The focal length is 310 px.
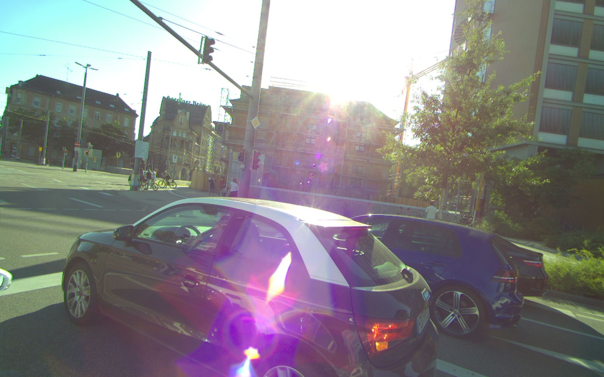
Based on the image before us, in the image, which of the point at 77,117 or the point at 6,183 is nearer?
the point at 6,183

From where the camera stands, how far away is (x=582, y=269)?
776 centimetres

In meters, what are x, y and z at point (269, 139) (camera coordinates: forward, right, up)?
(38.20, -4.15, 6.87)

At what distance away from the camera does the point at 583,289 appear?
761cm

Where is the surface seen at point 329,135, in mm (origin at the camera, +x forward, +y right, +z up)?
(37378, 3195, 7126)

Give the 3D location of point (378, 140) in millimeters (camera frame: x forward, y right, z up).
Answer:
(38111, 9224, 6650)

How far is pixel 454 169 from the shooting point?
903 cm

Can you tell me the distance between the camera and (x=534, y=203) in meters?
24.6

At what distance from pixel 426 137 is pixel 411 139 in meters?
0.59

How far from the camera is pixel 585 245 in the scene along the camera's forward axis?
1633 cm

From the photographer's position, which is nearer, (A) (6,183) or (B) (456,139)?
(B) (456,139)

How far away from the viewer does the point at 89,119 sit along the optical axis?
256 feet

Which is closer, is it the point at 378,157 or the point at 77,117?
the point at 378,157

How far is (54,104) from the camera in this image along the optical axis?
7306cm

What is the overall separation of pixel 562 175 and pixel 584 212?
206 inches

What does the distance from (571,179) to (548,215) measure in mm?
7420

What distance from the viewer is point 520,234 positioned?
2201 cm

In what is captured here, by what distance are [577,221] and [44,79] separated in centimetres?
10158

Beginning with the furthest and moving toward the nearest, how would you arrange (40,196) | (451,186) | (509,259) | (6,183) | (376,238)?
1. (6,183)
2. (40,196)
3. (451,186)
4. (509,259)
5. (376,238)

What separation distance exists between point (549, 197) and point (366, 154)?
19416 millimetres

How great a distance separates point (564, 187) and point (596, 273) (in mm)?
17914

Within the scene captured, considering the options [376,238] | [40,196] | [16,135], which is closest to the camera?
[376,238]

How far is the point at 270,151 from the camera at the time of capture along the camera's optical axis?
3823cm
